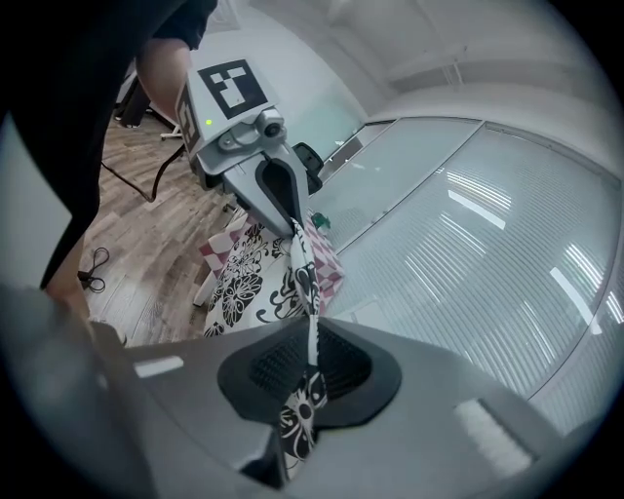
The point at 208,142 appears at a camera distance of 9.5 cm.
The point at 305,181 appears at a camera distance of 17.7 cm.
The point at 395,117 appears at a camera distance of 147.9 cm.
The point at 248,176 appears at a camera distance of 13.4 cm.
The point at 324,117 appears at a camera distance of 201.7 cm.
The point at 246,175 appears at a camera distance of 13.2 cm.
